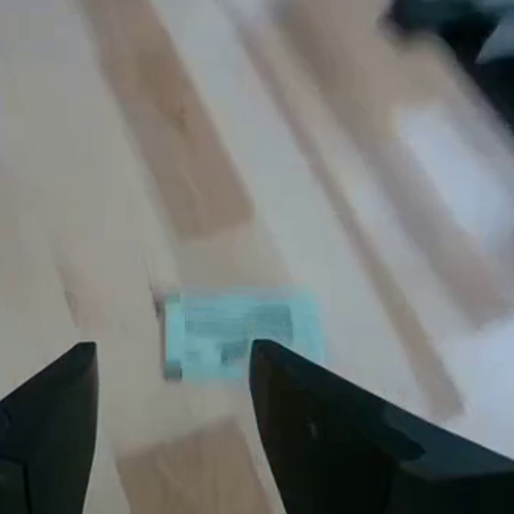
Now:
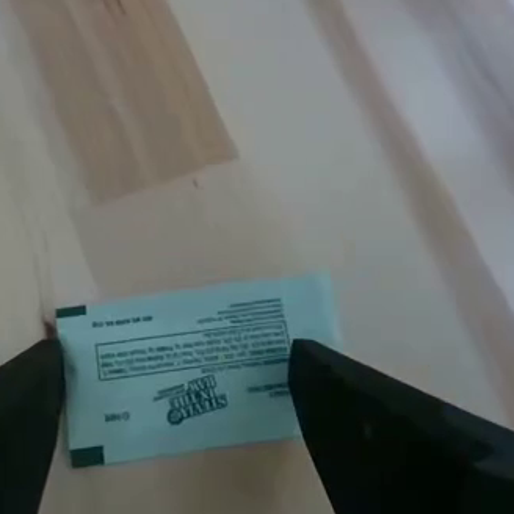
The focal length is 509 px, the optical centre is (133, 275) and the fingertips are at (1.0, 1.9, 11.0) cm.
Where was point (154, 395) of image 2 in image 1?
[214, 345]
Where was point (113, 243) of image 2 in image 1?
[192, 264]
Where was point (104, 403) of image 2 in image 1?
[186, 345]
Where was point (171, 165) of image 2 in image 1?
[221, 223]
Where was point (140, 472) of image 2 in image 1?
[203, 387]
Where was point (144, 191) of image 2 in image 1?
[207, 236]
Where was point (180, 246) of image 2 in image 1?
[228, 268]
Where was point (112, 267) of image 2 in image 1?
[191, 276]
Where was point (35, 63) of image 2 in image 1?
[144, 163]
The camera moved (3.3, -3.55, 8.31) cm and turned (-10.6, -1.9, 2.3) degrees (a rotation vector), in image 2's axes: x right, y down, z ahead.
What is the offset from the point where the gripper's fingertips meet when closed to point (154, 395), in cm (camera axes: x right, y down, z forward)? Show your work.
In image 1: (214, 345)
Lens distortion: small
Corrected for the turn = (214, 345) rotated by (10.6, 1.9, -2.3) degrees = (232, 247)
Disparity in y = 247 - 395 = -148 px
Pixels from centre = 247 - 275 = -28 px
Depth = (focal length * move down - pixels from centre * move ahead) / disparity = (509 * (-3.55) - (-28) * 8.31) / (-148) = (-1806.95 - (-232.68)) / (-148) = -1574.27 / (-148) = 10.6 cm
Right of the camera = (x - centre x) * depth / focal length = (154 - 133) * 10.6 / 509 = 0.4 cm
Down from the camera = (y - centre y) * depth / focal length = (395 - 275) * 10.6 / 509 = 2.5 cm
From the fingertips = (right, down, depth) - fingertips = (0.4, 2.5, 10.6) - (1.0, 1.9, 11.0) = (-0.6, 0.6, -0.4) cm
Between the fingers? yes
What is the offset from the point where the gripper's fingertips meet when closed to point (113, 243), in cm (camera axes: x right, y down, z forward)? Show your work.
In image 1: (192, 264)
Lens distortion: small
Corrected for the turn = (192, 264) rotated by (10.6, 1.9, -2.3) degrees = (208, 165)
Disparity in x = 208 - 113 = 95 px
Pixels from centre = 208 - 133 = 75 px
Depth = (focal length * move right - pixels from centre * move ahead) / disparity = (509 * 3.3 - 75 * 8.31) / 95 = (1679.7 - 623.25) / 95 = 1056.45 / 95 = 11.1 cm
Right of the camera = (x - centre x) * depth / focal length = (113 - 133) * 11.1 / 509 = -0.4 cm
Down from the camera = (y - centre y) * depth / focal length = (243 - 275) * 11.1 / 509 = -0.7 cm
From the fingertips = (right, down, depth) - fingertips = (-0.4, -0.7, 11.1) - (1.0, 1.9, 11.0) = (-1.4, -2.6, 0.1) cm
Between the fingers? no
